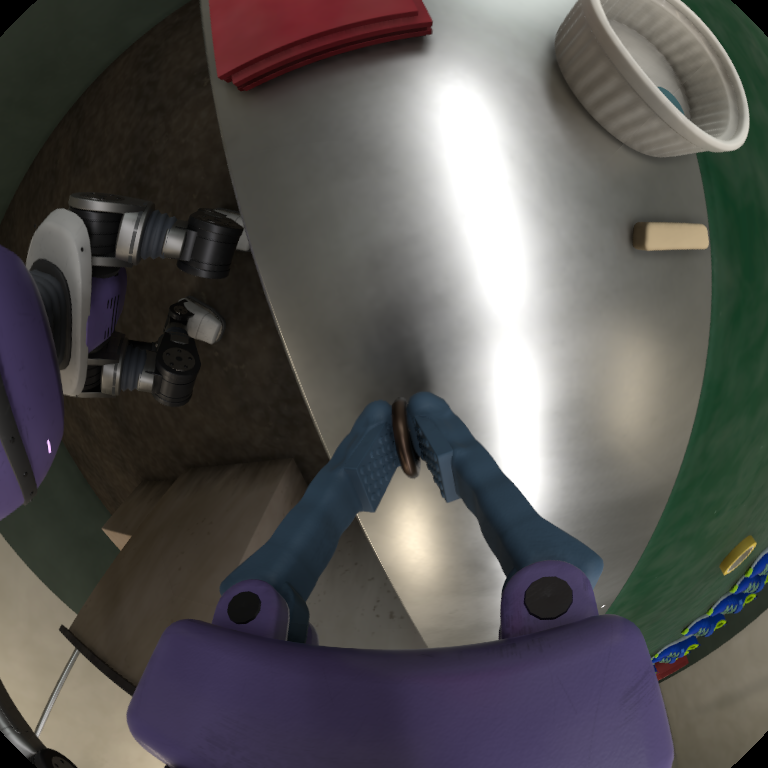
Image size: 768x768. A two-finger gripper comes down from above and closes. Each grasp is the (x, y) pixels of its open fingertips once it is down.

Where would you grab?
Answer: [[661, 199], [669, 270]]

